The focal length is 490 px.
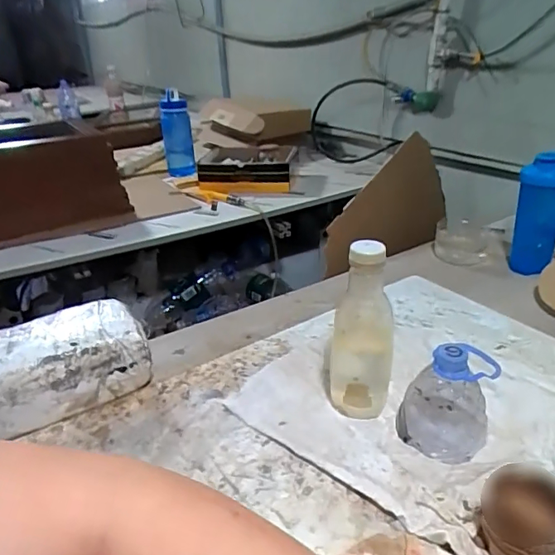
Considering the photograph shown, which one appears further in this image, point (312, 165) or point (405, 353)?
point (312, 165)

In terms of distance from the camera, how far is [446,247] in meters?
1.049

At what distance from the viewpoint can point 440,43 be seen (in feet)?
3.802

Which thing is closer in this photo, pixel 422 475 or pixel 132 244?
pixel 422 475

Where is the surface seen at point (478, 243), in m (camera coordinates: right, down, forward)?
(0.419, -0.070, 1.024)

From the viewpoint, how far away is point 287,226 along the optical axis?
1.626 m

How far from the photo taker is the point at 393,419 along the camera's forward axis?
625mm

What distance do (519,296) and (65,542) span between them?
0.847m

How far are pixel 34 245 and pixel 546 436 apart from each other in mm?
1286

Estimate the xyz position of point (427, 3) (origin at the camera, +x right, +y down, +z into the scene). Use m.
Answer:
(0.330, -0.604, 1.083)

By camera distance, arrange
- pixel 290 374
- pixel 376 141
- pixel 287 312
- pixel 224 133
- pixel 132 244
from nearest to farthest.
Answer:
pixel 290 374
pixel 287 312
pixel 132 244
pixel 376 141
pixel 224 133

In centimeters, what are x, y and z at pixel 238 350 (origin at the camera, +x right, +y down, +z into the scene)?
(-6.2, 11.6, 77.5)

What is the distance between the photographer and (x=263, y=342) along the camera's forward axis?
793mm

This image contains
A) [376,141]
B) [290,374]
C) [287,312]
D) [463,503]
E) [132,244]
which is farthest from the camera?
[376,141]

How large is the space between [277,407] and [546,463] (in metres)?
0.314

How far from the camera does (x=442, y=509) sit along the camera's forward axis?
1.611 feet

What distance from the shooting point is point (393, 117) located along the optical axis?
5.309ft

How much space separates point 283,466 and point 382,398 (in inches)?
6.24

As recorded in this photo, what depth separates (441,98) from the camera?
1355mm

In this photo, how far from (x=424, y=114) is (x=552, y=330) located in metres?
0.900

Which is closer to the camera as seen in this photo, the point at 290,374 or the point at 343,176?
the point at 290,374

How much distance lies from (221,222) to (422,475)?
1023 millimetres

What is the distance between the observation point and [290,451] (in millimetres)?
581
